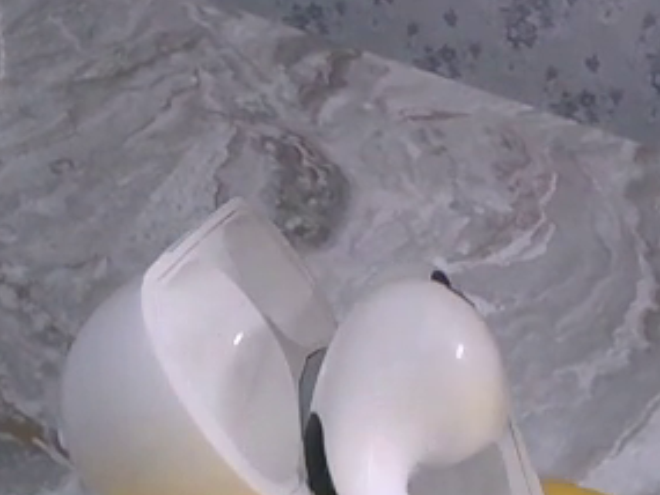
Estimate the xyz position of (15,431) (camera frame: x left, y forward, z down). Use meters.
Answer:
(0.127, 0.380, 0.074)

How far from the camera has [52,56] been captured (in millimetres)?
601

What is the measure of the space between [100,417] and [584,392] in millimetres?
402

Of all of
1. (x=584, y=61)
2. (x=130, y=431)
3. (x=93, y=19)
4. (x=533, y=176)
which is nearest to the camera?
(x=130, y=431)

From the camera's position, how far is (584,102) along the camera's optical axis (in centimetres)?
71.3

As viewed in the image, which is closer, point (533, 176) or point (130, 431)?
point (130, 431)

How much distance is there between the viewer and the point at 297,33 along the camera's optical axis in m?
0.679

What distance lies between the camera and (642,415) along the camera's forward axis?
1.428 feet

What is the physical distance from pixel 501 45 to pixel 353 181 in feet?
0.785

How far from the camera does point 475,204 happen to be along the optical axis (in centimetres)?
54.7

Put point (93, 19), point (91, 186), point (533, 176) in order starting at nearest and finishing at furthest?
point (91, 186)
point (533, 176)
point (93, 19)

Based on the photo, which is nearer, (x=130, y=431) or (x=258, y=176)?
(x=130, y=431)

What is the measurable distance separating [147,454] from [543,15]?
672 mm

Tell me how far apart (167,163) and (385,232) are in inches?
5.23

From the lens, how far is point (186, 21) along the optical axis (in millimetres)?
667

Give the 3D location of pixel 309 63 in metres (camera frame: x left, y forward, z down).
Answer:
(0.014, 0.647, -0.132)

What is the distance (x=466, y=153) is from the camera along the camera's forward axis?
1.933 feet

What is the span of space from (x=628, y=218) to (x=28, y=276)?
1.157ft

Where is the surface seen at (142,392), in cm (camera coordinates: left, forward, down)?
(1.3, 6.7, 1.0)

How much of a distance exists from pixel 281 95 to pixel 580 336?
259 mm

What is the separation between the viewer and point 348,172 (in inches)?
21.76

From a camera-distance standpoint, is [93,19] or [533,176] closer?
[533,176]

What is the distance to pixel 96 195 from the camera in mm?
499
